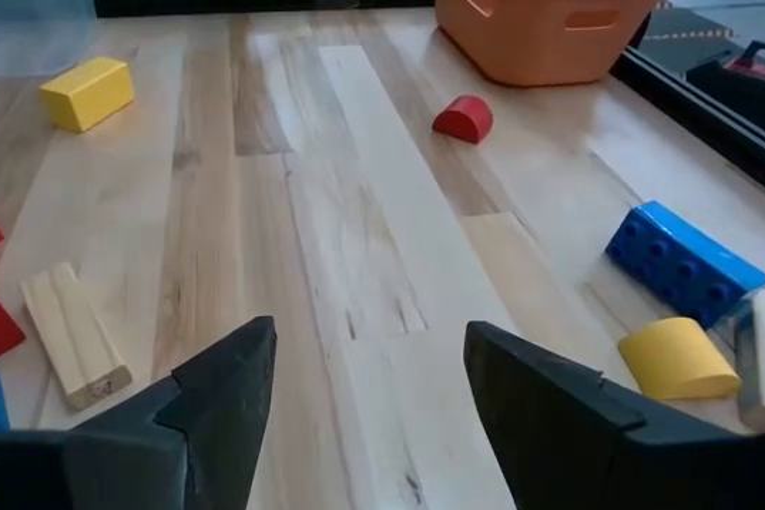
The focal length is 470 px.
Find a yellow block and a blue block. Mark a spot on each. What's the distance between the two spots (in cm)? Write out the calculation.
Yellow block: at (89, 91), depth: about 33.3 cm
Blue block: at (687, 264), depth: about 22.6 cm
Offset in the image plane: about 37.1 cm
Depth offset = 33.3 - 22.6 = 10.7 cm
Straight-line distance = sqrt(offset in the image plane^2 + depth offset^2) = sqrt(37.1^2 + 10.7^2) = 38.6 cm
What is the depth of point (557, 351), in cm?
22.0
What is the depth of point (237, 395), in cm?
7.7
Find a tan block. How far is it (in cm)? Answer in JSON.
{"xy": [76, 335], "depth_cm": 20.5}
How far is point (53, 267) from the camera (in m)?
0.231
